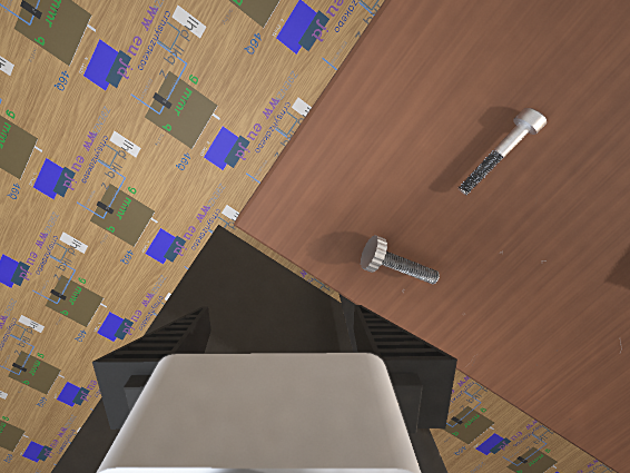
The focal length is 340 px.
Determine whether the bolt seen at x=380, y=255 is positioned at a distance of less than 400 millimeters from the camera.
Yep
What's the 3D distance the bolt seen at x=380, y=255 to point x=108, y=145, in millimeters?
1001 millimeters
What's the camera depth reading for point x=435, y=471, in millimeters?
463 millimeters
Tell me the distance from the viewpoint to point x=611, y=295. (Unit: millimeters)
262 millimeters
How far would I have to move to get from point x=607, y=411 to point x=75, y=407 in a straight line, in millimeters?
1612 millimeters
Where along the depth axis is point x=607, y=411, counting from the camera, in millimeters?
303 millimeters
How far does point x=479, y=99 sit from point x=611, y=295, in millimeters?
180 millimeters
